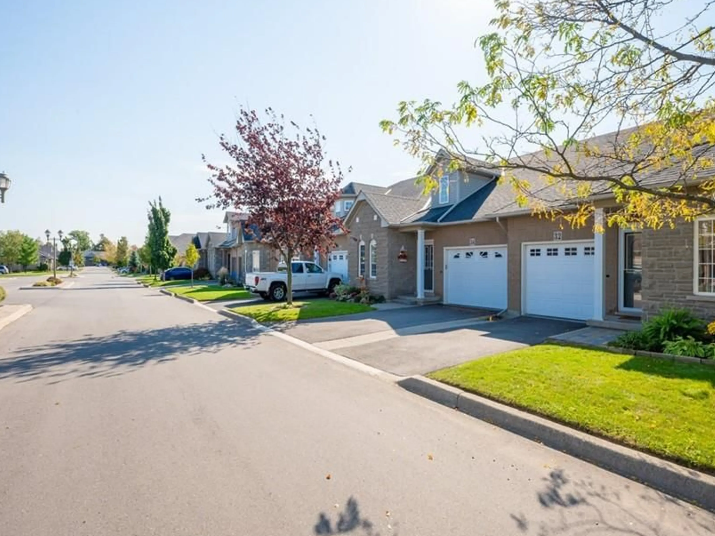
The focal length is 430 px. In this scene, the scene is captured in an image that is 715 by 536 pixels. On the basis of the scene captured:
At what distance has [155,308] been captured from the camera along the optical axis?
19003 mm

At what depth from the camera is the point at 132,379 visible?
288 inches

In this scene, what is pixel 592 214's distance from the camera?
11.3 m

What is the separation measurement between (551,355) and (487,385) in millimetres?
2533

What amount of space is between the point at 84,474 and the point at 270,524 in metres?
2.01

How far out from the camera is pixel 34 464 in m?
4.30

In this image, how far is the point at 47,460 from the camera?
4.37m

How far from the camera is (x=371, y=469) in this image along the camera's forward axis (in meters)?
4.08

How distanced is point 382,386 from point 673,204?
18.0 ft

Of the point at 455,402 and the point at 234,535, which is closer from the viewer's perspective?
the point at 234,535

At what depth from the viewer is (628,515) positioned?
3307mm

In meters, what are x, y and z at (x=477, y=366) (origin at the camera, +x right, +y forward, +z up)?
(2.05, 7.22, -1.68)

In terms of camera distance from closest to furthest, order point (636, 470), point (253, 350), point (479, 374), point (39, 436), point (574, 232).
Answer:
point (636, 470) → point (39, 436) → point (479, 374) → point (253, 350) → point (574, 232)

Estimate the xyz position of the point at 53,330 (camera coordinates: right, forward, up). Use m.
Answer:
(-8.66, 12.73, -1.78)

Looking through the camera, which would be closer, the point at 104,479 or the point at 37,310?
the point at 104,479

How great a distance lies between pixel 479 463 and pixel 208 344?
25.8ft

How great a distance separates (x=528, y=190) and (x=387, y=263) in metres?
12.7

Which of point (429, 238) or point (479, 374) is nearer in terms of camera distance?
point (479, 374)

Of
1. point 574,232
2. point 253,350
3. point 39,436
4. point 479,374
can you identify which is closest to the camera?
point 39,436

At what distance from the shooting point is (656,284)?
9129 mm

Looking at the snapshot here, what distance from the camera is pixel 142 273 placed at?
64.8 metres

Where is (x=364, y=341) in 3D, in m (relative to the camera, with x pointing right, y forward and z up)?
(0.20, 10.46, -1.77)

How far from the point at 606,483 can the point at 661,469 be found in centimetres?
51
